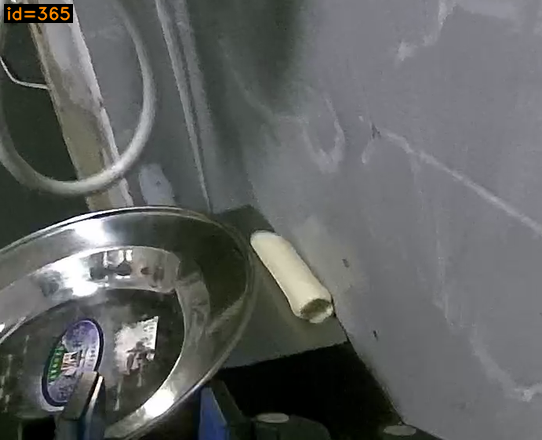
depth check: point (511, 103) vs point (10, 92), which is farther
point (10, 92)

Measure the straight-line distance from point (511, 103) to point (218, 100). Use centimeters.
36.0

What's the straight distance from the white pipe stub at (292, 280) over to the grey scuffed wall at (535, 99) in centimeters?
23.9

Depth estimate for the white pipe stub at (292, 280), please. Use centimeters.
34.9

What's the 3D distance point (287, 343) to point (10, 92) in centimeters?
84.2

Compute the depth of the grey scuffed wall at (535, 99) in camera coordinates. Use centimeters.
12.4

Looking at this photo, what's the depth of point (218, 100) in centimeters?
47.2

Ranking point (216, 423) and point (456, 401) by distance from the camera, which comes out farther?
point (456, 401)

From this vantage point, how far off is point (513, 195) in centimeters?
14.5

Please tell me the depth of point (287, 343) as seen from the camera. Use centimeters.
32.7

